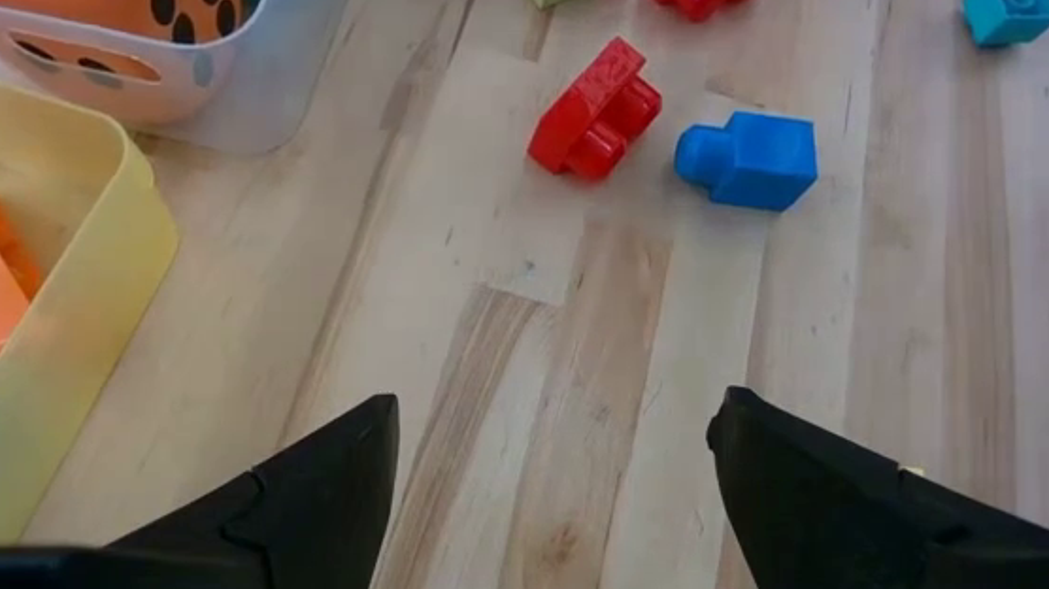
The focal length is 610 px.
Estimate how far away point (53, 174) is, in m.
0.276
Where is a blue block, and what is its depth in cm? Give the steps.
Position in the image: (749, 159)
Opposite edges: (676, 149), (816, 169)
Apparent size = √((816 - 676)² + (169 - 149)²) = 141 px
True size ≈ 6.2 cm
Depth = focal length · true size / apparent size = 610 · 6.2 / 141 = 26.8 cm
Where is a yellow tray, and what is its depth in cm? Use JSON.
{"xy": [49, 153], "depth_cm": 26.3}
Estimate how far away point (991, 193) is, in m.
0.312
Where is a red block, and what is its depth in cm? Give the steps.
Position in the image: (602, 112)
Opposite edges: (551, 171), (637, 76)
Apparent size = √((637 - 551)² + (171 - 76)²) = 128 px
True size ≈ 6.0 cm
Depth = focal length · true size / apparent size = 610 · 6.0 / 128 = 28.6 cm
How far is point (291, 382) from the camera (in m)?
0.258
